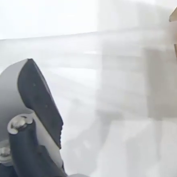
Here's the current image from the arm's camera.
The front-to-back separation from the surface at (39, 169) back to the surface at (59, 65) is 20.3 cm.
The distance of the surface at (23, 164) from the surface at (59, 65) is about 21.2 cm.
The surface at (104, 142) sits 25.7 cm from the camera.
